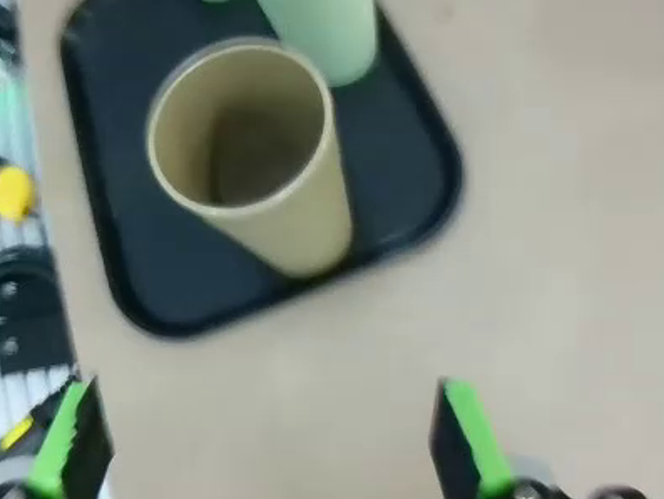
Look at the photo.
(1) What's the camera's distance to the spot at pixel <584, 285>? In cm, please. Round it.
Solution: 38
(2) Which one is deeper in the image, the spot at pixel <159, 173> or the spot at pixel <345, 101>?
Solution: spot at pixel <345, 101>
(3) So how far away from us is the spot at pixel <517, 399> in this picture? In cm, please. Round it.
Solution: 37
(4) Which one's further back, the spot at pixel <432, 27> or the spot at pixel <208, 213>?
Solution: spot at pixel <432, 27>
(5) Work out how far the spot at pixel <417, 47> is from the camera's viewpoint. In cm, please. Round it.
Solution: 44
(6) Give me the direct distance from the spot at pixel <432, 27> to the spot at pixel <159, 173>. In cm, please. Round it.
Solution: 27
